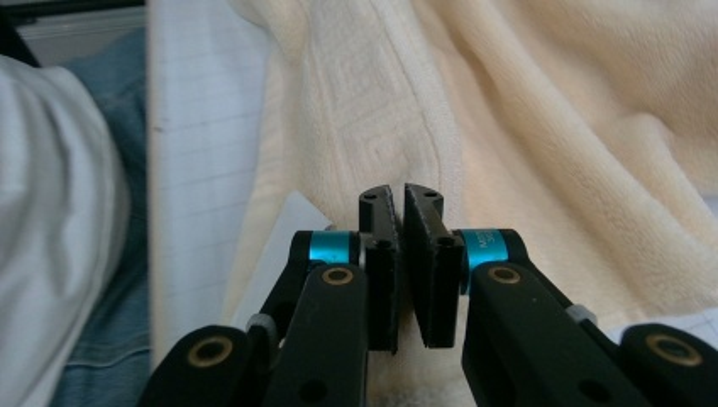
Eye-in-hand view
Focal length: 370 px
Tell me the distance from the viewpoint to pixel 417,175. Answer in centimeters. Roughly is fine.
15 cm from the camera.
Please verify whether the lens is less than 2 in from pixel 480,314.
no
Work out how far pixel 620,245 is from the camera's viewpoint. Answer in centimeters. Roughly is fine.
The camera is 17 cm from pixel 620,245.
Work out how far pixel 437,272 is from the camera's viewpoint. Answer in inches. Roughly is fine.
I'd say 3 in.
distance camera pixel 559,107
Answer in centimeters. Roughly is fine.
Close to 18 cm.
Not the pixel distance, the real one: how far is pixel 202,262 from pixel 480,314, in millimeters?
Straight line: 145 mm.
